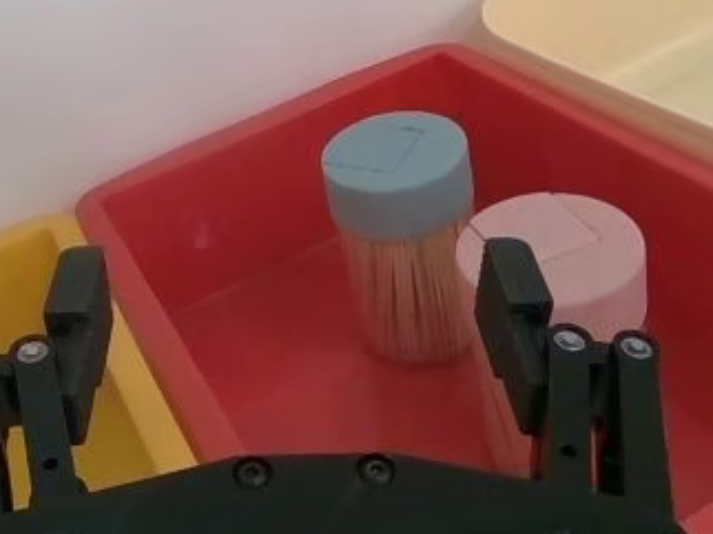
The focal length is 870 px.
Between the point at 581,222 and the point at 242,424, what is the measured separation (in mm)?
144

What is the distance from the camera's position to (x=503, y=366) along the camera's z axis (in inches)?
6.43

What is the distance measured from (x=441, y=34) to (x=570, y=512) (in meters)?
0.33

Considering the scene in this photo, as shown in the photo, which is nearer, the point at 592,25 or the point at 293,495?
the point at 293,495

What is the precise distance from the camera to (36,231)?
1.061 ft

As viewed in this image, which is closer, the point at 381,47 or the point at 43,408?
the point at 43,408

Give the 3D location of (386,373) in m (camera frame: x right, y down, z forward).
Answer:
(0.010, 0.039, 0.332)

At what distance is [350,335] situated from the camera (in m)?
0.35

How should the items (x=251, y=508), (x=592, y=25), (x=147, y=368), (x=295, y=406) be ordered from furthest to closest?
(x=592, y=25)
(x=295, y=406)
(x=147, y=368)
(x=251, y=508)

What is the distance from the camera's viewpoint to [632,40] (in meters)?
0.47

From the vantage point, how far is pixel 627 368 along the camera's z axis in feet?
0.50

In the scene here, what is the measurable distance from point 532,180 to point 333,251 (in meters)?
0.09

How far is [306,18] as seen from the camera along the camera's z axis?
1.208ft

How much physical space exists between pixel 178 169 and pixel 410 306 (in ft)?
0.36

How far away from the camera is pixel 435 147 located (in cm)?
29.8

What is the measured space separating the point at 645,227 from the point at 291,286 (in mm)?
147

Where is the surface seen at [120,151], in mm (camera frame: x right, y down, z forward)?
(-96, -47, 344)

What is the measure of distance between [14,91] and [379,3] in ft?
0.55

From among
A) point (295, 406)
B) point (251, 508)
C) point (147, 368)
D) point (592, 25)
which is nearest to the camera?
point (251, 508)

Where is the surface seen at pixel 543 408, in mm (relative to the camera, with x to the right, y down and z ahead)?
(31, 23, 153)

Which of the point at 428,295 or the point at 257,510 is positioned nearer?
the point at 257,510

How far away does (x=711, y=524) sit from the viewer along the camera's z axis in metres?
0.19

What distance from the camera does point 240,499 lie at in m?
0.11
